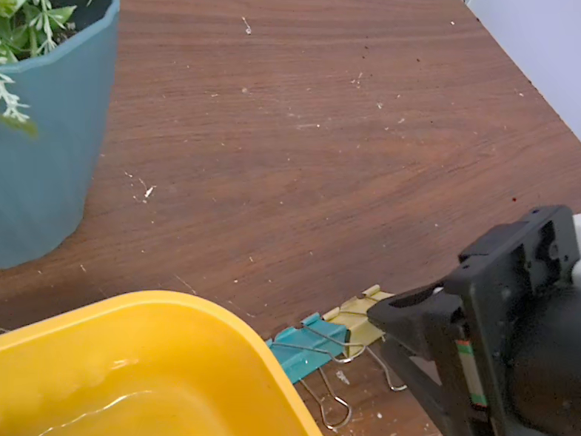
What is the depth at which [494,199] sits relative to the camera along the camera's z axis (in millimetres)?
431

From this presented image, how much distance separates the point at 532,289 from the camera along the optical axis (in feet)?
0.621

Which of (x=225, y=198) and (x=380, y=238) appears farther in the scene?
(x=380, y=238)

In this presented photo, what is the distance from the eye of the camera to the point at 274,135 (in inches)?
15.08

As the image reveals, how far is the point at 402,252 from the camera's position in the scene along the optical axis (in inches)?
14.05

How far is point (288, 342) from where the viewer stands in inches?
10.71

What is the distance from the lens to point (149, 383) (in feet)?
0.765

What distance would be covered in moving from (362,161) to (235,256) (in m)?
0.143

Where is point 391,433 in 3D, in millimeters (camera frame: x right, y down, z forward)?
(58, 116, 269)

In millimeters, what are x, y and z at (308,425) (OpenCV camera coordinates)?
(7, 78, 188)

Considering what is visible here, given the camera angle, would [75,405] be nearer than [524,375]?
No

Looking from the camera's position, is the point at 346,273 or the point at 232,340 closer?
the point at 232,340

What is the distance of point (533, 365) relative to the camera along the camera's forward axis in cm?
17.2

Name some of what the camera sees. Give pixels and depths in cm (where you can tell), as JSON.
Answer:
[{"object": "teal clip", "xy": [305, 346], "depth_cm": 27.0}, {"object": "yellow clip", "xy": [354, 319]}, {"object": "yellow storage box", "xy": [103, 326], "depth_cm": 19.2}]

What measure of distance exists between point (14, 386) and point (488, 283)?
183 millimetres

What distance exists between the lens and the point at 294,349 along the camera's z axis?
0.878ft

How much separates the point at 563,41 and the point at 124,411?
0.549m

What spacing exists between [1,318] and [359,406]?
7.62 inches
